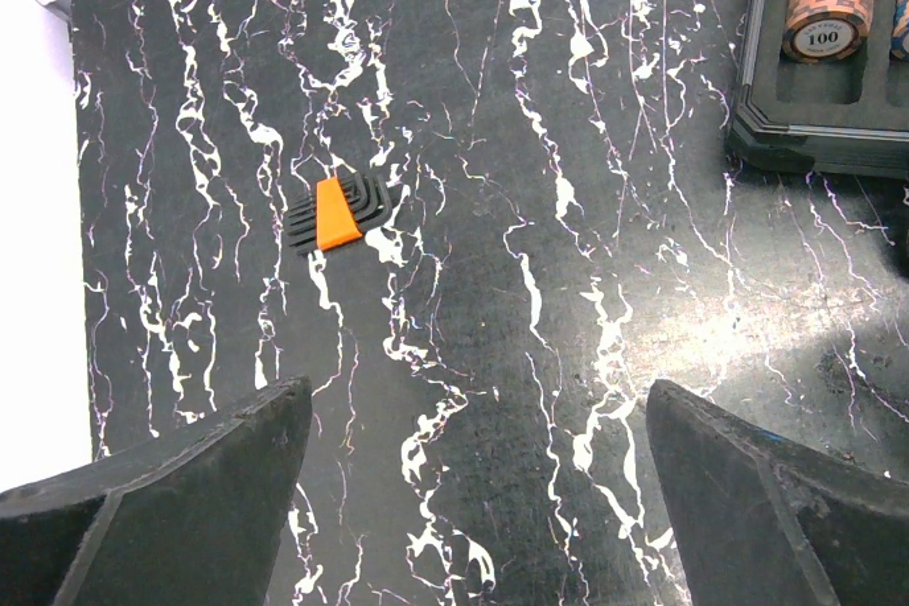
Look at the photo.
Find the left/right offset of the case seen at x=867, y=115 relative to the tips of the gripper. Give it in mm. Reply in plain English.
With respect to the gripper tips, the lateral displacement of the case is 196 mm right.
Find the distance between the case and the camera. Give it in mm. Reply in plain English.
In camera coordinates, the case has a depth of 286 mm.
